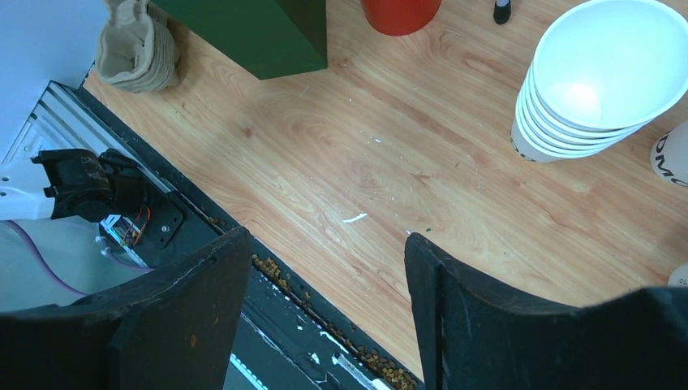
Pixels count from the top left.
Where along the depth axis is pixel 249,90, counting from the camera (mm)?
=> 527 mm
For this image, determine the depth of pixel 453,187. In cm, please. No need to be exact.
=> 43 cm
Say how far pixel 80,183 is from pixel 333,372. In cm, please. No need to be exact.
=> 40 cm
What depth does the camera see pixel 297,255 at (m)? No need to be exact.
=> 0.48 m
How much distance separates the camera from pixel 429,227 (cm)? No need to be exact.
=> 44 cm
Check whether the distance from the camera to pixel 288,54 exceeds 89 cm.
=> No
